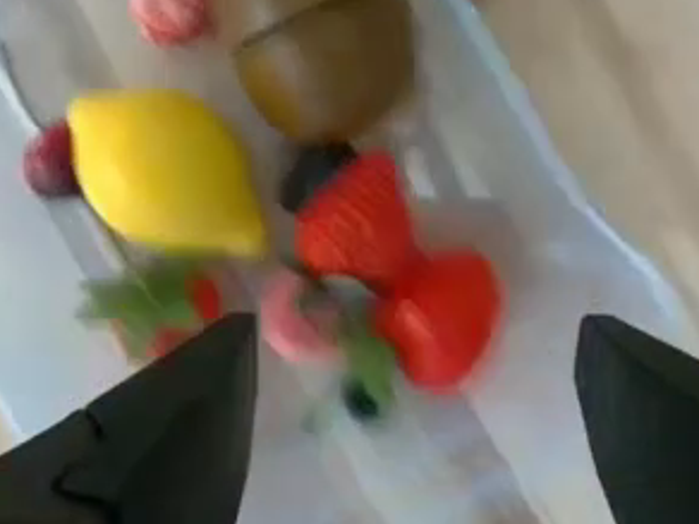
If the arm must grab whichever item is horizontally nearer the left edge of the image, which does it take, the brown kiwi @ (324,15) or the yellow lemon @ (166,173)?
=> The yellow lemon
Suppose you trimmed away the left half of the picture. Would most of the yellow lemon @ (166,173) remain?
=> No
